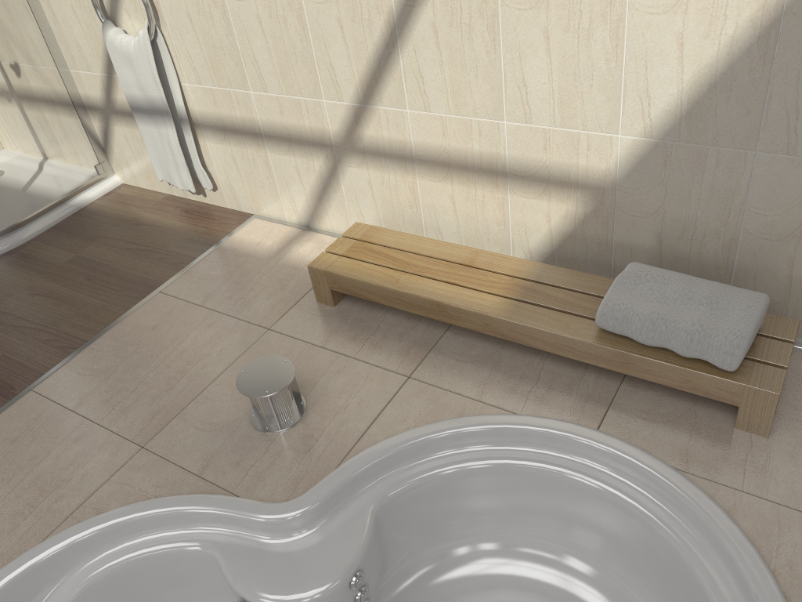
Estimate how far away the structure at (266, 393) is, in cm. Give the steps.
Edge pixels: (258, 357), (287, 428)
Actual span: about 19.6 cm
Span in pixels = sqrt((287 - 258)^2 + (428 - 357)^2) = 77 px
Focal length: about 690 px
Distance from the camera = focal length * actual span / span in pixels = 690 * 19.6 / 77 = 175.6 cm
